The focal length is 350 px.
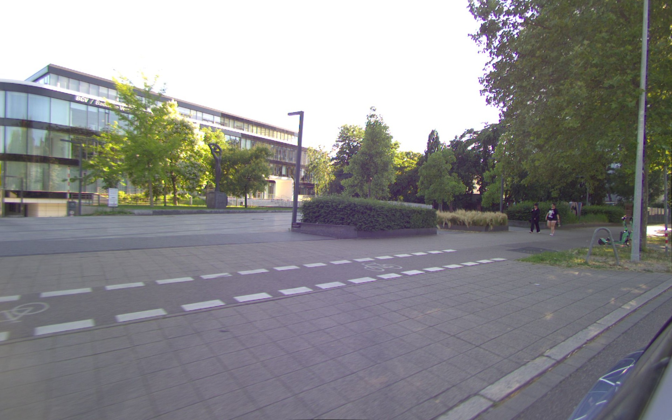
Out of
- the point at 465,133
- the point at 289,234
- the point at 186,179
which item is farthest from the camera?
the point at 465,133

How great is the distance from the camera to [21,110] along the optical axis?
39298 mm

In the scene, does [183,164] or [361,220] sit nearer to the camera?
[361,220]

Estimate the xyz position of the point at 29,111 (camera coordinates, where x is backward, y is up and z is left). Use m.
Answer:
(-39.63, 10.41, 34.44)

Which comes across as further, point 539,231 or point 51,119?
point 51,119

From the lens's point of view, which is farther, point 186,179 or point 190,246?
point 186,179

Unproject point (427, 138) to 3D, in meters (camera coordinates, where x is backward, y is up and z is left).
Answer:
(-50.76, 9.47, -14.02)

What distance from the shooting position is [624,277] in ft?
23.8

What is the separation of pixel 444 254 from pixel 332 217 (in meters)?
4.77

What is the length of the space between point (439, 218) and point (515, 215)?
889 centimetres

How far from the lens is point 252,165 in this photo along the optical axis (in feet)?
92.5

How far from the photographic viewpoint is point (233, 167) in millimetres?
29927

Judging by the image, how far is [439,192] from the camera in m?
28.9

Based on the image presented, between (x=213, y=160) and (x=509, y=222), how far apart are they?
22202 millimetres

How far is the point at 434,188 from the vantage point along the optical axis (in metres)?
30.1

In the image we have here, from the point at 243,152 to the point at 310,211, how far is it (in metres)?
17.4

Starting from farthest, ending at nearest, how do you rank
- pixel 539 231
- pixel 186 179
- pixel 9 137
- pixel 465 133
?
1. pixel 465 133
2. pixel 9 137
3. pixel 186 179
4. pixel 539 231

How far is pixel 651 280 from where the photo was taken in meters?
7.04

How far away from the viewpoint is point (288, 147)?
7354 cm

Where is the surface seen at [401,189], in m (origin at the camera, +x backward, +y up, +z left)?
(-54.60, 2.54, -11.08)

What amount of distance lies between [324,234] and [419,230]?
445 centimetres

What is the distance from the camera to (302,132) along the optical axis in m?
13.9

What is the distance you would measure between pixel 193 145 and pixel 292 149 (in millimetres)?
43868
